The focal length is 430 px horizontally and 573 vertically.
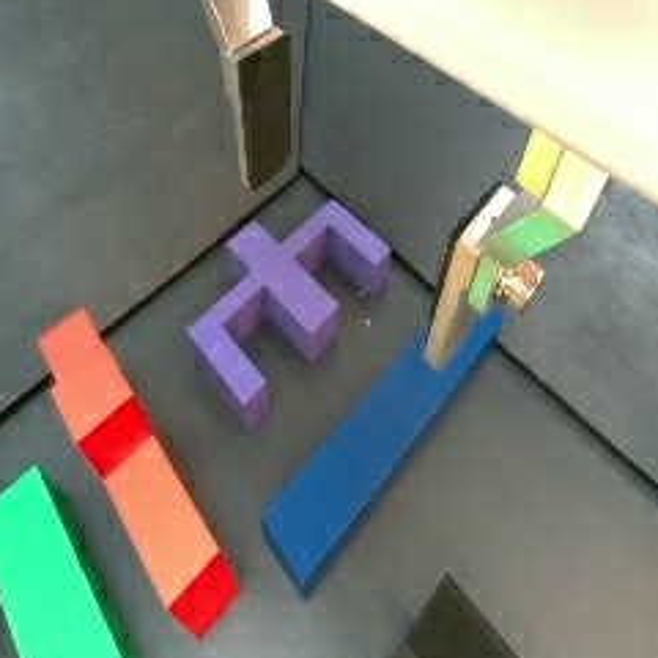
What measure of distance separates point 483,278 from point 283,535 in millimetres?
170

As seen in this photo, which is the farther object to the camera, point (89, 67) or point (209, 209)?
point (209, 209)

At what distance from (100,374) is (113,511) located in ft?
0.341

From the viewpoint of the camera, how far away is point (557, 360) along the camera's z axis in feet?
1.047

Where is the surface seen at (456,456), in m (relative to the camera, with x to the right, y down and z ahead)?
(0.089, 0.067, 0.302)

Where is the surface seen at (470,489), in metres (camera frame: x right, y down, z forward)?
(0.095, 0.081, 0.291)

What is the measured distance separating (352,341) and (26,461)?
0.804 ft

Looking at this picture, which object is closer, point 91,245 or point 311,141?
point 91,245

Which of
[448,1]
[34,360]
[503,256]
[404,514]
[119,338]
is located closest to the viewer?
[448,1]

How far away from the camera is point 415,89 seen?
14.30 inches

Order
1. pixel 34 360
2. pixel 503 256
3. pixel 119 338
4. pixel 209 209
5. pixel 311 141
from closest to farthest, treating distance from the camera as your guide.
pixel 503 256 < pixel 34 360 < pixel 119 338 < pixel 209 209 < pixel 311 141

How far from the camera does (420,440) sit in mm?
287

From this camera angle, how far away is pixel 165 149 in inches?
14.01

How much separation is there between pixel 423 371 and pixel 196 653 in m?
0.189

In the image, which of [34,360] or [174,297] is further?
[174,297]

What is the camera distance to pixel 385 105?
38.1 centimetres

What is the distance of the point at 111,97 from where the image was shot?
330 mm

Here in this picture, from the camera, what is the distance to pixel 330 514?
0.244 metres

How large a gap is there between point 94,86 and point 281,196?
0.172 meters

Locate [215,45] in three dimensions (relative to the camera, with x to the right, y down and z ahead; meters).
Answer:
(-0.101, -0.188, 0.375)

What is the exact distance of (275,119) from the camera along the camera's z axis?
0.167 metres

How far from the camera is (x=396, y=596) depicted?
0.259 m

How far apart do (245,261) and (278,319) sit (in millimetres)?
44
